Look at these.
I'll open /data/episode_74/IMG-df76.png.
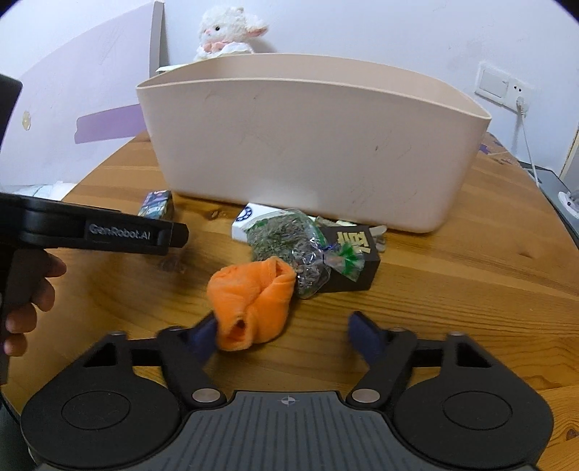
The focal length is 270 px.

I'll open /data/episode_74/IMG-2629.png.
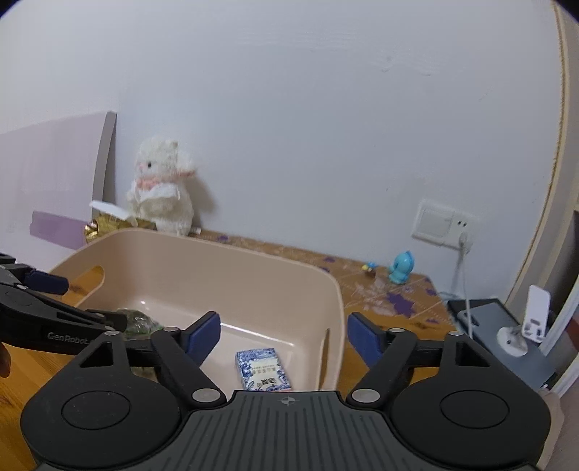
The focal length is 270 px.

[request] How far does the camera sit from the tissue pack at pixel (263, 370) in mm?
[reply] 278
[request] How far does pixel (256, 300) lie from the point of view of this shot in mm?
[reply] 342
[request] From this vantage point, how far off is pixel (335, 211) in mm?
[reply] 594
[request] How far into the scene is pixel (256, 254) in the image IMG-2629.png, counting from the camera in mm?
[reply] 321
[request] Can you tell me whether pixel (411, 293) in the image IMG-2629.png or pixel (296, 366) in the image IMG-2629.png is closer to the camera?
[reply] pixel (296, 366) in the image IMG-2629.png
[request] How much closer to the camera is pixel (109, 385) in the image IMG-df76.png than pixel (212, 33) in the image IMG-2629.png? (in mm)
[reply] 394
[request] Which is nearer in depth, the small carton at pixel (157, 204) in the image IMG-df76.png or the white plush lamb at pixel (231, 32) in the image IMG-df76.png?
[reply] small carton
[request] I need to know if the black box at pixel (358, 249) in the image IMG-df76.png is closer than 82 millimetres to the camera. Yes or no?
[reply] No.
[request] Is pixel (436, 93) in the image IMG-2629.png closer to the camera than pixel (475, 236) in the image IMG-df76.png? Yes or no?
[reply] No.
